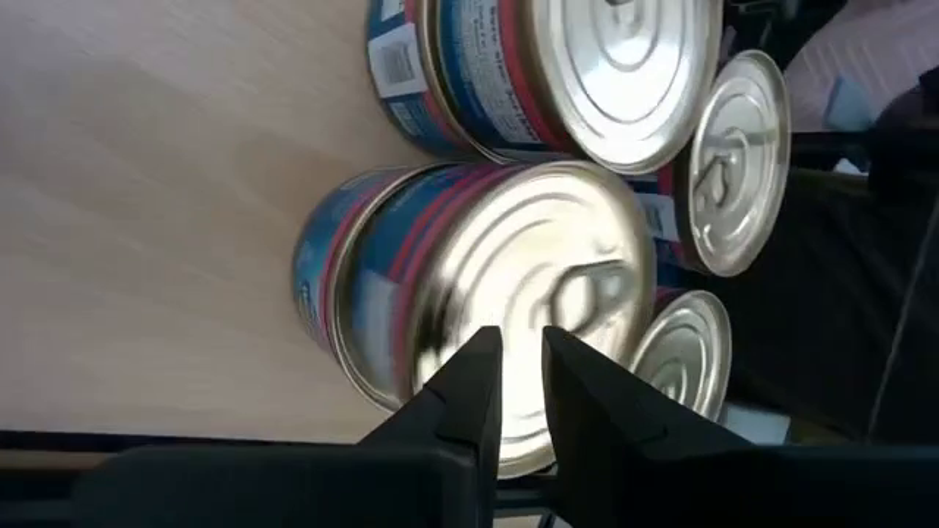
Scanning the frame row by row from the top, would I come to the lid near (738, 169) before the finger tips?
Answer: Yes
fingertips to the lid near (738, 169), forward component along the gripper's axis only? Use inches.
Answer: 4in
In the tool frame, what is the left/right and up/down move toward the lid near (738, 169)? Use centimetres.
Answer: Right 10cm; up 3cm
